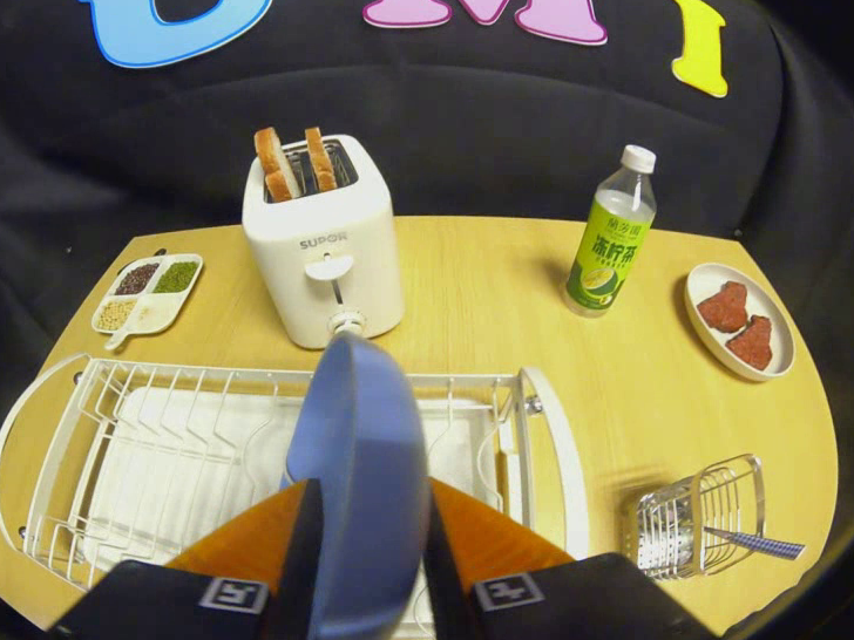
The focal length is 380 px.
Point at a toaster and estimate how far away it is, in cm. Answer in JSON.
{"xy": [318, 235], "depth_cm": 26.4}
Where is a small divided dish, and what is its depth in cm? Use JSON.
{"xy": [156, 305], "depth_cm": 42.7}
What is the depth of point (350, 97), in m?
0.42
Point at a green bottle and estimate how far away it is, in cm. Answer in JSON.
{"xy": [621, 219], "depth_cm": 27.2}
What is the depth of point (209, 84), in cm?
37.9
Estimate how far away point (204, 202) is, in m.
0.55
